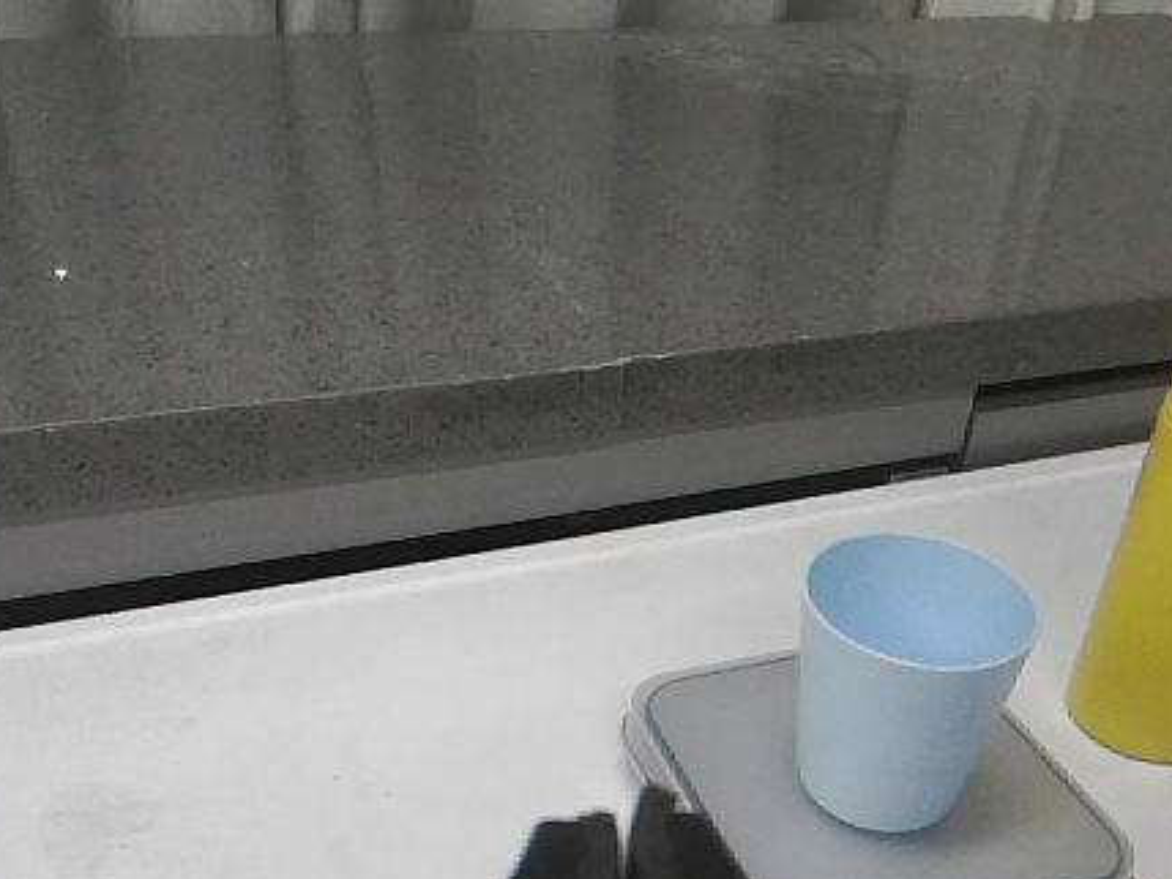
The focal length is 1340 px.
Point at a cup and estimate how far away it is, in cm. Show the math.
Pixel: (919, 629)
Opposite edges: (908, 830), (922, 538)
Apparent size = √((922 − 908)² + (830 − 538)²) = 292 px
Actual size ≈ 9.8 cm
Distance = focal length × actual size ÷ apparent size = 1340 × 9.8 ÷ 292 = 45.0 cm
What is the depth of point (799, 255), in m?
0.732
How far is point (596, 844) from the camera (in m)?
0.117
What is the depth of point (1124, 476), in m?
0.750
